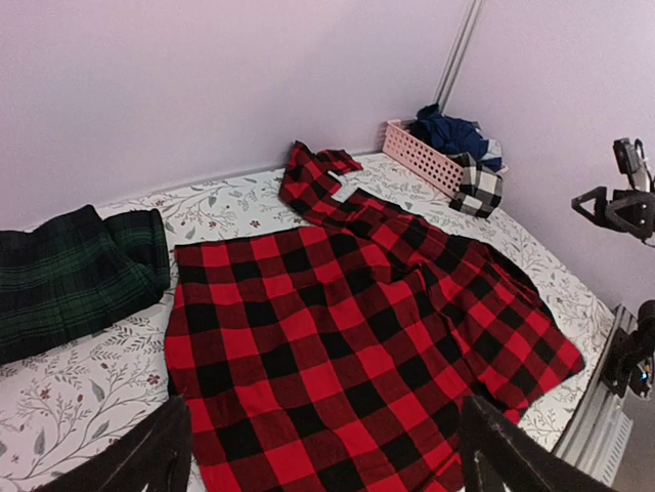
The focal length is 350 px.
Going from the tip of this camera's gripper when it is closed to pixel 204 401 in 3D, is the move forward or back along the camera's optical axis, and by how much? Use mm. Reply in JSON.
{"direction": "forward", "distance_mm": 241}

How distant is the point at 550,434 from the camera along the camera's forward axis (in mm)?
380

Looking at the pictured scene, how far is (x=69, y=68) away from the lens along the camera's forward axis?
36.0cm

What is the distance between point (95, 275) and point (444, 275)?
0.52m

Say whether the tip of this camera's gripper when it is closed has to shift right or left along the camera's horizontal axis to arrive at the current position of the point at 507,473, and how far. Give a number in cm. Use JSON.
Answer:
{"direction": "right", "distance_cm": 4.2}

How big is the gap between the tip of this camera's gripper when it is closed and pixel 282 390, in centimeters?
30.0

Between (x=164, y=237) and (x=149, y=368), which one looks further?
(x=164, y=237)

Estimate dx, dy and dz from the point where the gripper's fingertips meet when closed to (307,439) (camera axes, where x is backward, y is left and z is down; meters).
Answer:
(-0.236, 0.018, 0.158)

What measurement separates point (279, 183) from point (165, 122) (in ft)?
0.82

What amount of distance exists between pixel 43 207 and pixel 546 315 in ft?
2.84

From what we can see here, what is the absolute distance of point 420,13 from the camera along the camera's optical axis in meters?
0.67

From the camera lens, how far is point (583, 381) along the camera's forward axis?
45.8cm

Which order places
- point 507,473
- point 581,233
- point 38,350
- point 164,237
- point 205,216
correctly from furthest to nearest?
point 581,233 > point 205,216 > point 164,237 > point 38,350 > point 507,473

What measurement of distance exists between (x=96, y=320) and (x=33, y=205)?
0.28m

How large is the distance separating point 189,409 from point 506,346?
430mm

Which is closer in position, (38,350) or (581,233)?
(38,350)

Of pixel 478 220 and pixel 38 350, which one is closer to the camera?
pixel 38 350

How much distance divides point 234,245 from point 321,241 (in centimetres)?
13.5

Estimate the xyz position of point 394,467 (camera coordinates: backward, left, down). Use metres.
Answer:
(-0.326, -0.077, 0.250)

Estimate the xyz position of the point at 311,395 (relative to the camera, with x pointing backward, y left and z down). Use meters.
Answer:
(-0.371, 0.015, 0.175)

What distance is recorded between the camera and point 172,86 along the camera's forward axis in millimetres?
487

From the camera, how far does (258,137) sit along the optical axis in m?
0.66

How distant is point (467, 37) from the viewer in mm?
788

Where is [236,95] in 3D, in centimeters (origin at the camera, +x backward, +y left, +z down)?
(-57.2, 15.6, -25.9)

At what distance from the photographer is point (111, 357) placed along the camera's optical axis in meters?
0.34

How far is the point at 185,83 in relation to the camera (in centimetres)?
49.8

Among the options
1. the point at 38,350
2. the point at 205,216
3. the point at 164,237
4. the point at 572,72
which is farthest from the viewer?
the point at 572,72
